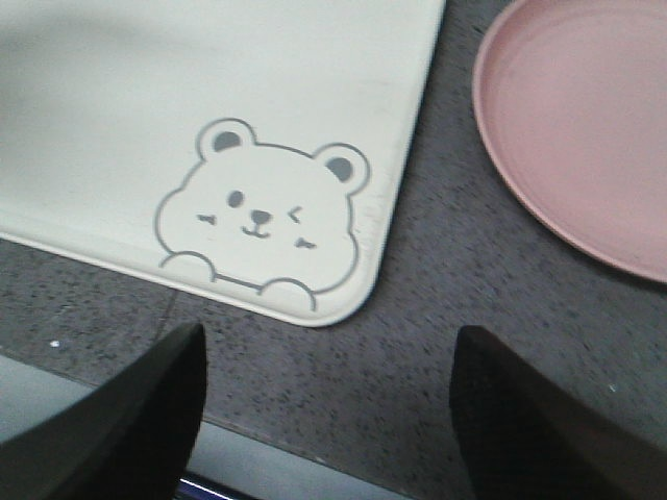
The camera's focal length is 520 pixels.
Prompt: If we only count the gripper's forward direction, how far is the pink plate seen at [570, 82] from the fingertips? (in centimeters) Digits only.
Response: 22.4

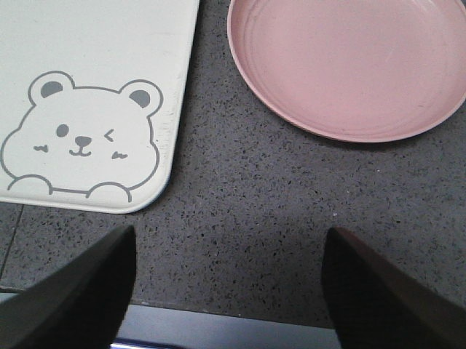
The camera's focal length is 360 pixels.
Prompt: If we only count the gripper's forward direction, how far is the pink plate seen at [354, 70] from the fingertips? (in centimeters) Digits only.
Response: 20.8

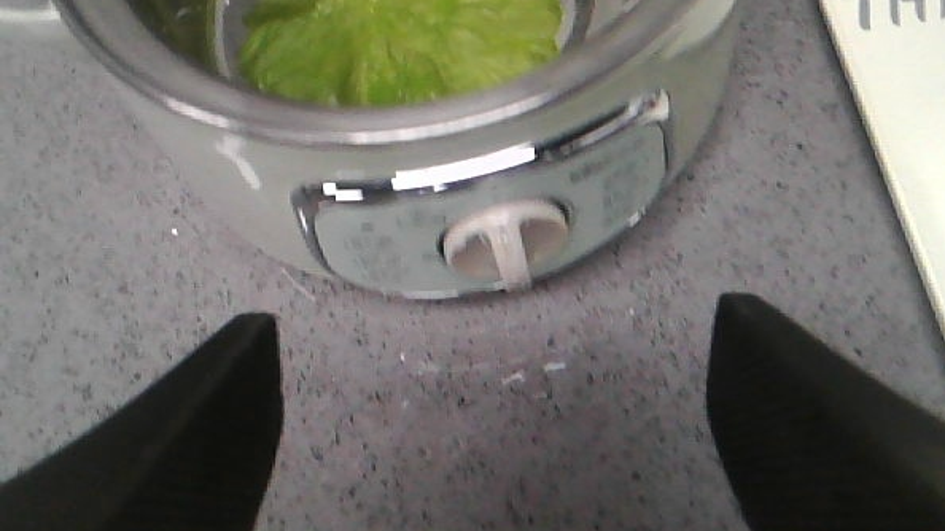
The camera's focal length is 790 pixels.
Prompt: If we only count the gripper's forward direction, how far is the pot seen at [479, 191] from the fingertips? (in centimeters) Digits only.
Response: 9.8

